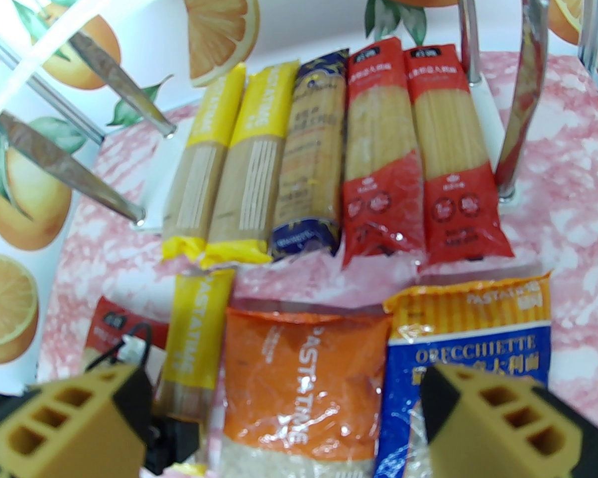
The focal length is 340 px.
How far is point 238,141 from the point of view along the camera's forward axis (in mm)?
379

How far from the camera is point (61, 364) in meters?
0.491

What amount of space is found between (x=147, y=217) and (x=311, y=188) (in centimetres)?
26.3

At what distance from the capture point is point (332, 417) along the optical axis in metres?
0.270

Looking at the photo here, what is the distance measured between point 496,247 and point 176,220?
32.2cm

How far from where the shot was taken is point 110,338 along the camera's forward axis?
400mm

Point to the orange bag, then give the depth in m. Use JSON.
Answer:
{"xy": [305, 382], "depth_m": 0.286}

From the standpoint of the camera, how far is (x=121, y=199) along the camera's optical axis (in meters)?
0.403

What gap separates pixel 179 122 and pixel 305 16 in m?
0.275

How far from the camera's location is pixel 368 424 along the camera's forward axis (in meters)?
0.268

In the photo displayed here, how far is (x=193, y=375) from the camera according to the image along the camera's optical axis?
353 millimetres

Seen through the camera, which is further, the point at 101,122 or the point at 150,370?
the point at 101,122

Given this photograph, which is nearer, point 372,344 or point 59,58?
point 372,344

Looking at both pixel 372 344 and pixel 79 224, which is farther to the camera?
pixel 79 224

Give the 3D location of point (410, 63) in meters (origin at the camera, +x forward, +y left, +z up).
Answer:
(0.330, -0.132, 0.202)

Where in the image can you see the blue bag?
[465,362]

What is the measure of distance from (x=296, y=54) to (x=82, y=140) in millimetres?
646

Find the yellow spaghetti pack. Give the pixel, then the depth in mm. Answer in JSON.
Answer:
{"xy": [196, 347], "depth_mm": 369}

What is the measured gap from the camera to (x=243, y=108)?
1.358 feet

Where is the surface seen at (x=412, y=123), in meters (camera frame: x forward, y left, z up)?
(0.297, -0.112, 0.111)
